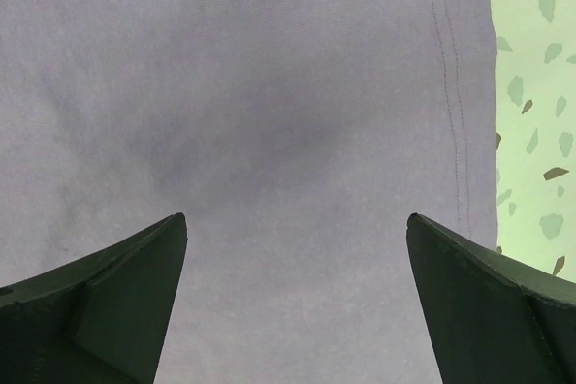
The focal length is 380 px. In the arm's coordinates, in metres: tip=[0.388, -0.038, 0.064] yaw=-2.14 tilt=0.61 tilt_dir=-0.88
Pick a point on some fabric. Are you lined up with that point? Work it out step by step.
Fabric: pixel (290, 94)
Spot straight below the gripper: (276, 184)
Offset right in the image ≈ 0.008 m
Offset up in the image ≈ 0.045 m
Image right, in the arm's axes = (cos(yaw), sin(yaw)) = (cos(-2.14), sin(-2.14)) = (-0.539, -0.842)
Image up, in the arm's axes = (-sin(yaw), cos(yaw)) = (0.842, -0.539)
Move = offset right × image right + offset up × image up = 0.008 × (-0.539, -0.842) + 0.045 × (0.842, -0.539) = (0.034, -0.031) m
Goal = tip + move = (0.388, -0.038) + (0.034, -0.031) = (0.422, -0.069) m
Distance to move = √(0.034² + (-0.031)²) = 0.046 m
Lined up (within 0.02 m)? 0.046 ≥ 0.02, so no
